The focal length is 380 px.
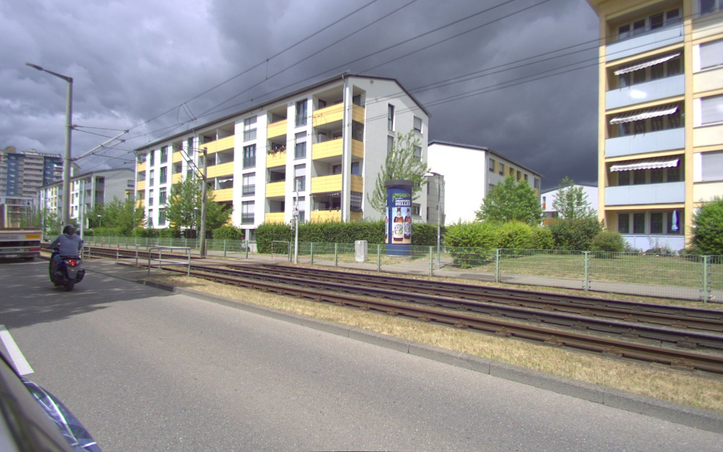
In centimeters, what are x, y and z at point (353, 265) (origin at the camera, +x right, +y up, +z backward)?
(-14, -185, -1749)

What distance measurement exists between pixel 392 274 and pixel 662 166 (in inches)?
603

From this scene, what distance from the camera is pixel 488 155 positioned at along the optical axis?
4061cm

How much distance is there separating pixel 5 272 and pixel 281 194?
21.9m

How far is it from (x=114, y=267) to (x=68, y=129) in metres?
10.7

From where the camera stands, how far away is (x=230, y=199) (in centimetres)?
3951

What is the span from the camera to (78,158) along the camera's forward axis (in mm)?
20250

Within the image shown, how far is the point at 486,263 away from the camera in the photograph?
16506 mm

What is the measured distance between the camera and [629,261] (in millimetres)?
14770

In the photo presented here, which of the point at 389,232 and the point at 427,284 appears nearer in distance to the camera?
the point at 427,284

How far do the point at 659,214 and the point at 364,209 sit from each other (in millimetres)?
18579

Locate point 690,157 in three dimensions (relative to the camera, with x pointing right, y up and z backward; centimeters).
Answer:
(1619, 316, -1819)

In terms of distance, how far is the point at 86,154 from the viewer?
812 inches

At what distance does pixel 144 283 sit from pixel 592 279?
45.4 ft

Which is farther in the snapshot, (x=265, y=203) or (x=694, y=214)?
(x=265, y=203)

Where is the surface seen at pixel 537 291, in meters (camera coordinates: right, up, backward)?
(4.89, -1.75, -10.10)

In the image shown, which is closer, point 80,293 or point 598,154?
point 80,293

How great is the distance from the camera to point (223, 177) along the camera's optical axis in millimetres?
42453

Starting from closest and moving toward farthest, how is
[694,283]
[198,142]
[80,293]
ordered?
1. [80,293]
2. [694,283]
3. [198,142]

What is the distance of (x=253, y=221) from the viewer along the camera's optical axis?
36296mm

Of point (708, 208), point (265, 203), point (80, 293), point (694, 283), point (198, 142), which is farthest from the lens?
point (198, 142)

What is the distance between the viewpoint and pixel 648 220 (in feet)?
66.5

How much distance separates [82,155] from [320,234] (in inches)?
560
